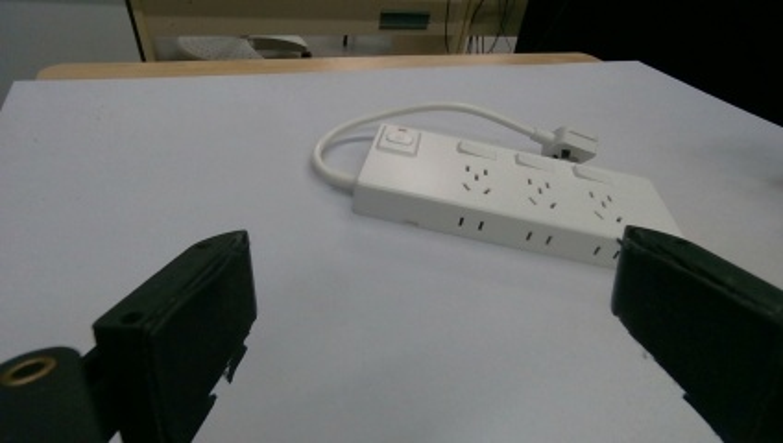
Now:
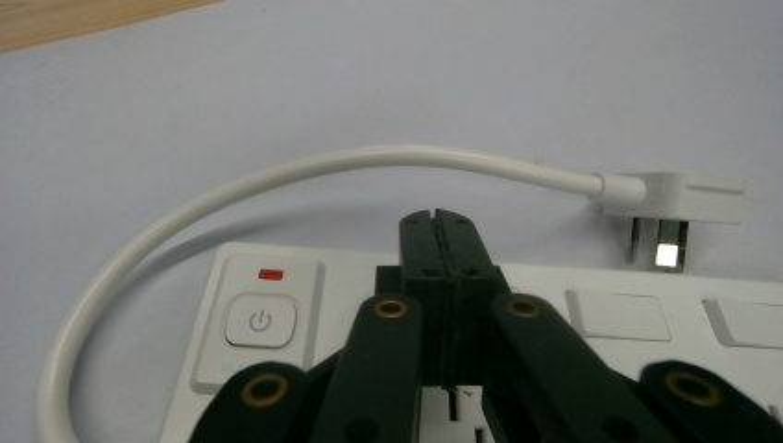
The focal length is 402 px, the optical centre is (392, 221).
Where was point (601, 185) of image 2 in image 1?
[534, 131]
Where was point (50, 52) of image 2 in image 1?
[290, 76]
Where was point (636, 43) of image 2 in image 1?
[574, 113]
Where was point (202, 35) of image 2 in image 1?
[356, 80]
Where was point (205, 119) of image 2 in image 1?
[360, 105]
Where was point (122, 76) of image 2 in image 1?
[322, 87]
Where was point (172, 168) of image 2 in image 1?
[347, 117]
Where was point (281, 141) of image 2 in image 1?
[394, 116]
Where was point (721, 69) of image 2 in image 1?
[619, 128]
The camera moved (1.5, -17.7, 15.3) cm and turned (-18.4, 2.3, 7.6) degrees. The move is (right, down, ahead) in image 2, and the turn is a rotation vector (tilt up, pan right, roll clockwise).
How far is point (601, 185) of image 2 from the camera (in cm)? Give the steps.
Match in image 1: (534, 131)
Lens distortion: small
Corrected for the turn = (534, 131) rotated by (18.4, -2.3, -7.6) degrees = (511, -39)
Parallax in y = -39 − 185 = -224 px
Pixels from centre = -39 − 221 = -260 px
Depth = (focal length × move down − pixels from centre × move ahead) ÷ parallax = (402 × (-17.7) − (-260) × 15.3) ÷ (-224) = (-7115.4 − (-3978)) ÷ (-224) = -3137.4 ÷ (-224) = 14.0 cm
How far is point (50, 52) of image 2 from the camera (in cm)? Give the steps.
Match in image 1: (290, 76)
Lens distortion: small
Corrected for the turn = (290, 76) rotated by (18.4, -2.3, -7.6) degrees = (219, -78)
Parallax in x = 219 − 50 = 169 px
Pixels from centre = 219 − 392 = -173 px
Depth = (focal length × move right − pixels from centre × move ahead) ÷ parallax = (402 × 1.5 − (-173) × 15.3) ÷ 169 = (603 − (-2646.9)) ÷ 169 = 3249.9 ÷ 169 = 19.2 cm
